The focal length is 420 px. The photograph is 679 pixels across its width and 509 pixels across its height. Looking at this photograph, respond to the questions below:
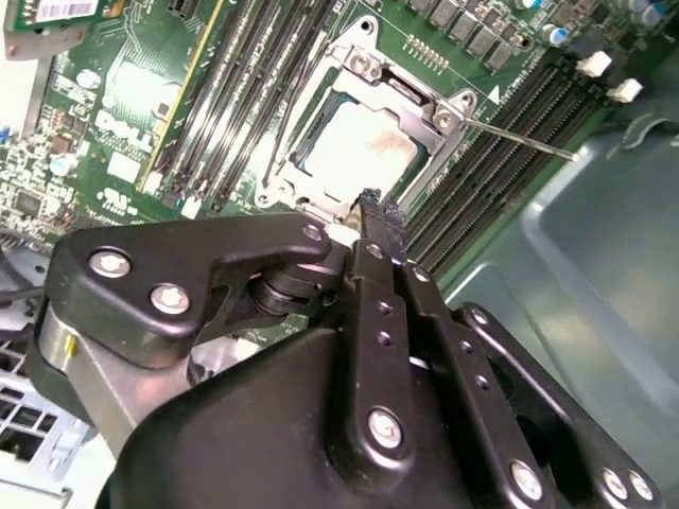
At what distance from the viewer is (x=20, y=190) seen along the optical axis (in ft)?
0.694

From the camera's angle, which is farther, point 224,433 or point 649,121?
point 649,121

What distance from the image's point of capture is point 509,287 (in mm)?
209

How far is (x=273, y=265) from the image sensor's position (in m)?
0.105

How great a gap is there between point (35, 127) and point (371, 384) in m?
0.208

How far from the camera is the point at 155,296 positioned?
2.72 inches

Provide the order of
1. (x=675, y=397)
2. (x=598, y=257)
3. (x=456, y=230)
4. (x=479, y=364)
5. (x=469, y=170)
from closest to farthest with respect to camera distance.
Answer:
(x=479, y=364) < (x=675, y=397) < (x=598, y=257) < (x=469, y=170) < (x=456, y=230)

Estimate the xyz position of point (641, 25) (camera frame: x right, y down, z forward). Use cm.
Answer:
(12.9, -9.6, 17.7)

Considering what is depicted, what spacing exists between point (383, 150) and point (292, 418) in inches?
6.04

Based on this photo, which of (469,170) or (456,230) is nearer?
(469,170)

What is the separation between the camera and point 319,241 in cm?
11.1

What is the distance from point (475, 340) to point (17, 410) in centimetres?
25.1

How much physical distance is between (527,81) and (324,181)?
0.339 ft

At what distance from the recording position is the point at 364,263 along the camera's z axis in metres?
0.110

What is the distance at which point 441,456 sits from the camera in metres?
0.072

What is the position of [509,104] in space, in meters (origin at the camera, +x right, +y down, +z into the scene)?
(0.080, -0.069, 0.194)

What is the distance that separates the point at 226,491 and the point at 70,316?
0.039 meters

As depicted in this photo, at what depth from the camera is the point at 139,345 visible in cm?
6.6

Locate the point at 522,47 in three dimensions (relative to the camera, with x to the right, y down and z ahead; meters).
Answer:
(0.080, -0.089, 0.181)

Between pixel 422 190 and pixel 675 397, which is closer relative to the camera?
pixel 675 397

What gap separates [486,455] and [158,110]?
191 mm

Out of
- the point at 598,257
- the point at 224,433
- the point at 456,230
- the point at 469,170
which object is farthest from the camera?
the point at 456,230

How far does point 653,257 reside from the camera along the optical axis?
15.4 cm
